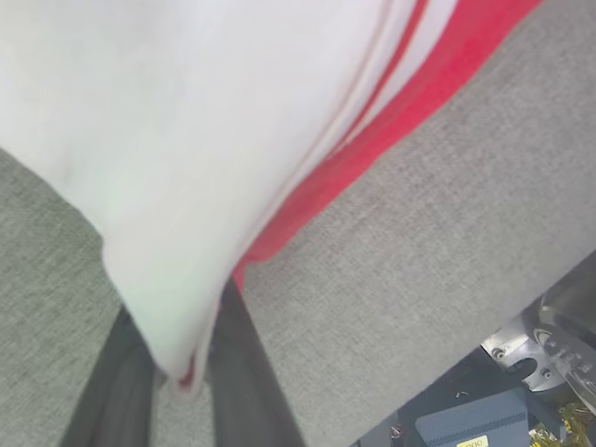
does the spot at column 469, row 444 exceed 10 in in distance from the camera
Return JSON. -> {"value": true}
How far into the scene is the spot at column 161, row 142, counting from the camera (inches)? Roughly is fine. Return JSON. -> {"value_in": 4}
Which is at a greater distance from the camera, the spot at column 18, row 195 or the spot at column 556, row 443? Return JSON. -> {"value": "spot at column 556, row 443"}
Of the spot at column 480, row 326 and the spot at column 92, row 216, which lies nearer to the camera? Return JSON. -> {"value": "spot at column 92, row 216"}
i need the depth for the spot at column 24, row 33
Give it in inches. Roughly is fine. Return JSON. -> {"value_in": 3}
